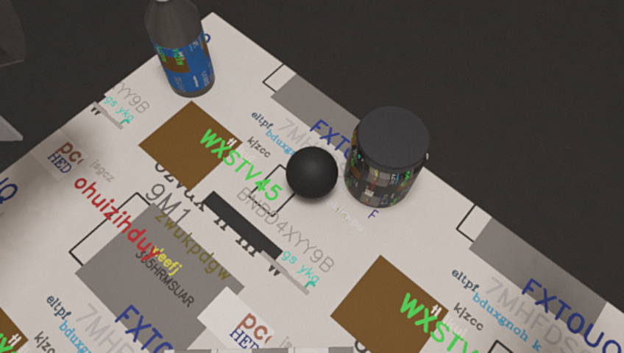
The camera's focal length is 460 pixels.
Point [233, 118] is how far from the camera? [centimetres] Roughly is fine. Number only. 64
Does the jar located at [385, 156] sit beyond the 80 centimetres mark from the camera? nope
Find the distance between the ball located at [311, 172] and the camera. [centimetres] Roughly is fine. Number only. 54
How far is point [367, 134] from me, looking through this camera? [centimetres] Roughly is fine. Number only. 51
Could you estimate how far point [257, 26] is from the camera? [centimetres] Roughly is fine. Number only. 174
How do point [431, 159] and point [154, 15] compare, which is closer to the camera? point [154, 15]
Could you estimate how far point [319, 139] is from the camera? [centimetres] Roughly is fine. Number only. 63
